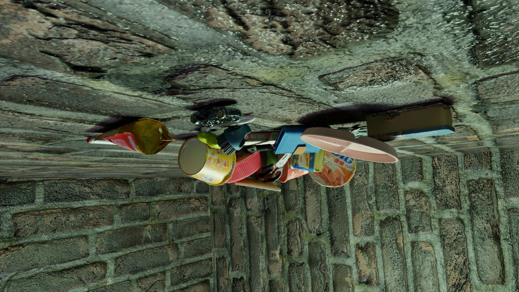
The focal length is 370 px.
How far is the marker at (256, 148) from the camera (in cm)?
104.9
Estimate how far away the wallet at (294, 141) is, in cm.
98.2
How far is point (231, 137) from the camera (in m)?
0.815
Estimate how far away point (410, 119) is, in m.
0.777
